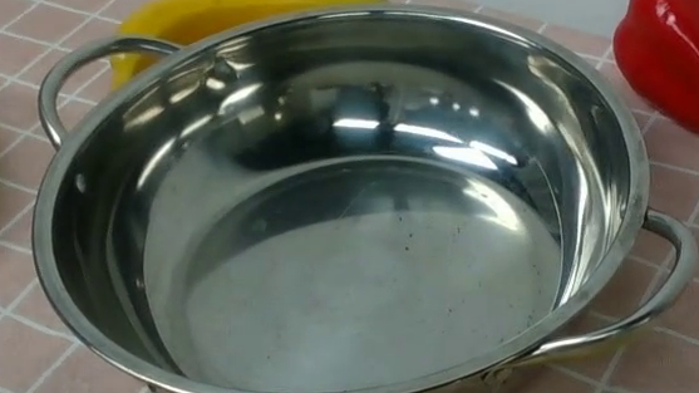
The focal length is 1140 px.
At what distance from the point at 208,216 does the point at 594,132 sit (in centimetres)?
20.4

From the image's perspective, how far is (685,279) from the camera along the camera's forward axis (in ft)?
1.430

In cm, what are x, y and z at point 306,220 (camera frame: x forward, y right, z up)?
(60.5, -2.2, -1.3)

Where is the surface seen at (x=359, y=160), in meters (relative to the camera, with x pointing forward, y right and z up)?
(0.622, 0.006, 0.020)

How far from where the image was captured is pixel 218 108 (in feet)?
1.982

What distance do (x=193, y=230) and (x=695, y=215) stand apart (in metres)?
0.259

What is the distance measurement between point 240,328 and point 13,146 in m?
0.216

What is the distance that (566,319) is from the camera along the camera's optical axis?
0.438 m

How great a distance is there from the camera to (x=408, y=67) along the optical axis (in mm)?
608

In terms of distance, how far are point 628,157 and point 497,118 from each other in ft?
0.338

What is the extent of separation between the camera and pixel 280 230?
60.0cm

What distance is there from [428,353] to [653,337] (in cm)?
10.5

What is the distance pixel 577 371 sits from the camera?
50.9 cm

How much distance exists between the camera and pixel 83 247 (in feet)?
1.703

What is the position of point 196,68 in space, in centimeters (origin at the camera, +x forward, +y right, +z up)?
(59.2, -7.7, 6.5)

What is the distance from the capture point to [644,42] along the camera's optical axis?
0.617 metres

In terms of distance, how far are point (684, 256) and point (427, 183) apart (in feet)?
0.626

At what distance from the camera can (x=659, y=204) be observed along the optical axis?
58.8 centimetres
